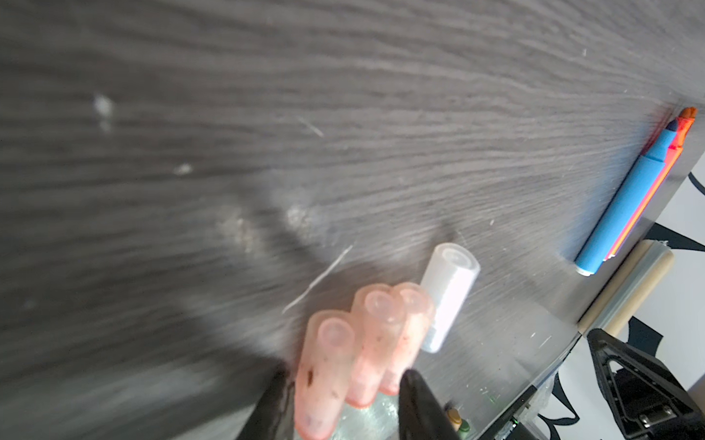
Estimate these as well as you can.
The surface at (641, 317) is further than the surface at (470, 180) by how much? Roughly is fine. Spell it out.
Fifty-three centimetres.
what depth is the surface at (703, 218) at
Roughly is fine. Spell it out.
Fifty-five centimetres.
What's the depth to the caps located at (370, 330)? Roughly is fine. Spell it out.
Nine centimetres.
Who's closer to the camera, the surface at (156, 313) or the surface at (360, 330)?
The surface at (156, 313).
What's the distance to the surface at (397, 370) from the camera position? Roughly is fine. Spell it out.
Eleven centimetres.
